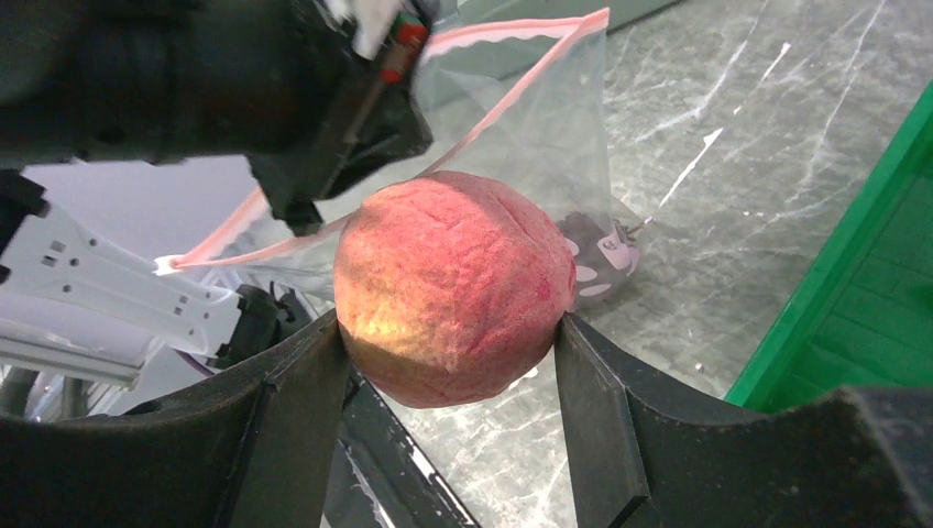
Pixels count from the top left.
[request] Benchmarked against the peach, is the green tray at 849,336 farther or closer from the viewer's standpoint? Answer in JSON.
[reply] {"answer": "farther"}
[request] Quick check: is the peach too wide for fingers that open to 50 mm? Answer in JSON.
[reply] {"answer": true}
[request] right or left: where does the peach have to go to get to the green tray at 849,336? Answer in JSON.
[reply] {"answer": "right"}
